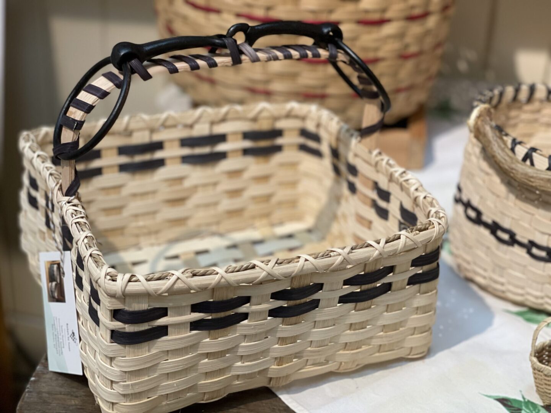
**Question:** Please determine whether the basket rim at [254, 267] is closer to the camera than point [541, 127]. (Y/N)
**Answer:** Y

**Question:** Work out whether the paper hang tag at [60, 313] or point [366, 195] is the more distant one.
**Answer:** point [366, 195]

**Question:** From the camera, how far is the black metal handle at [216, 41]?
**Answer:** 67.5 centimetres

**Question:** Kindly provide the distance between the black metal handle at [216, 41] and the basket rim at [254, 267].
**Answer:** 17.0 centimetres

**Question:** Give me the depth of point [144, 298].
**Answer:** 61.2 centimetres

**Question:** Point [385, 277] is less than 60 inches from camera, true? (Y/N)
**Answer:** Y

